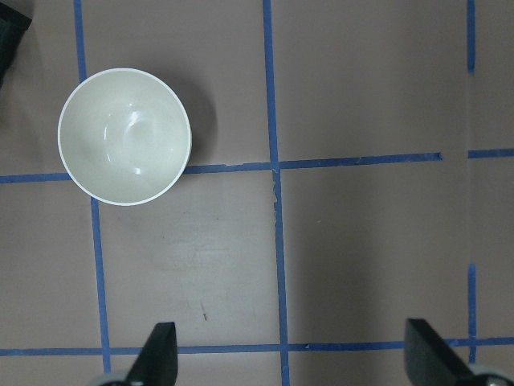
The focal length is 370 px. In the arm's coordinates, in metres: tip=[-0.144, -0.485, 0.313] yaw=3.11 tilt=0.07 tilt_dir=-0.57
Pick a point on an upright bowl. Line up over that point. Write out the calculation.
Upright bowl: pixel (124, 137)
Spot straight below the gripper: (284, 221)
Offset right in the picture ≈ -0.202 m
Offset up in the picture ≈ 0.111 m
Picture right, in the arm's axes = (cos(yaw), sin(yaw)) = (cos(3.11), sin(3.11)) = (-1.000, 0.032)
Picture up, in the arm's axes = (-sin(yaw), cos(yaw)) = (-0.032, -1.000)
Move = offset right · picture right + offset up · picture up = -0.202 · (-1.000, 0.032) + 0.111 · (-0.032, -1.000) = (0.198, -0.117) m
Target = tip + move = (-0.144, -0.485) + (0.198, -0.117) = (0.054, -0.602) m
Distance to move = √(0.198² + (-0.117)²) = 0.230 m
Lined up before moving (within 0.02 m)? 0.230 ≥ 0.02, so no
